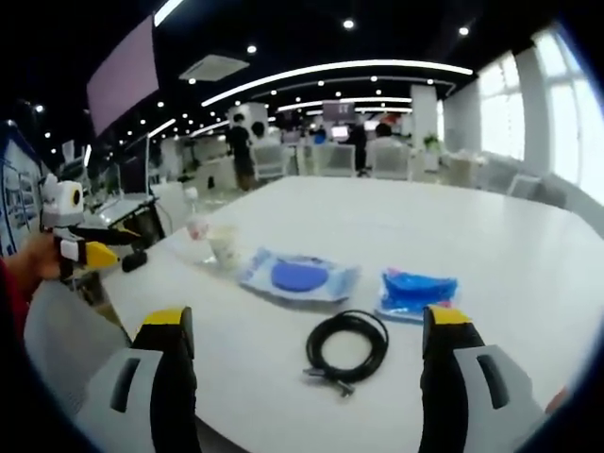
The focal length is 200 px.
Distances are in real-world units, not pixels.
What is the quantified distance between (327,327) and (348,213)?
1.442 ft

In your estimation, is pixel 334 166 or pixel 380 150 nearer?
pixel 380 150

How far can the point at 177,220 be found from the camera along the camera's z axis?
5.973ft

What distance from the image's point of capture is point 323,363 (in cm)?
19.7

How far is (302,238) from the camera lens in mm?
517

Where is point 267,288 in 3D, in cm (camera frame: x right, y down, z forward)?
(-6.9, 11.7, 33.9)

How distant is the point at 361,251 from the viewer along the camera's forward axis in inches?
17.20

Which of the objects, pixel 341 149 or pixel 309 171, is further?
pixel 309 171

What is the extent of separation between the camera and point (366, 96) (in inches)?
190.93

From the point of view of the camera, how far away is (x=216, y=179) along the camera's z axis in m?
4.562

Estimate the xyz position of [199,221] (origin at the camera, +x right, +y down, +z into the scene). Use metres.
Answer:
(-0.237, -0.003, 0.401)

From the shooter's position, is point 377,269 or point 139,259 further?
point 139,259

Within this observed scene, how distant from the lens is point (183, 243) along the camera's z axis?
53.6 cm

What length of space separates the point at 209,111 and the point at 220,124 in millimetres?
511

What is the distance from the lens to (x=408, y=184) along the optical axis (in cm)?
95.1

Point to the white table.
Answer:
[491,226]

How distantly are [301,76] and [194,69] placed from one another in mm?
2882

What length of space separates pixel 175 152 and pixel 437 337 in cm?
579.7
